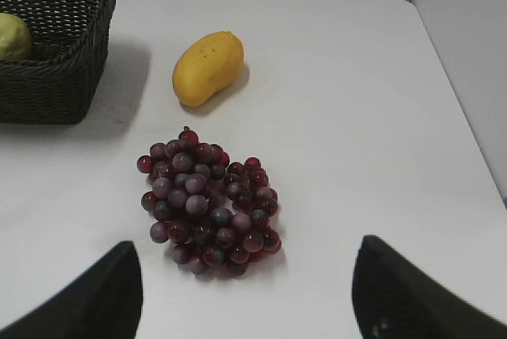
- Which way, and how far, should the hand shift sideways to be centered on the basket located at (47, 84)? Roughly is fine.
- 200 millimeters left
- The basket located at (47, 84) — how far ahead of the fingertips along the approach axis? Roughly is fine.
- approx. 333 millimeters
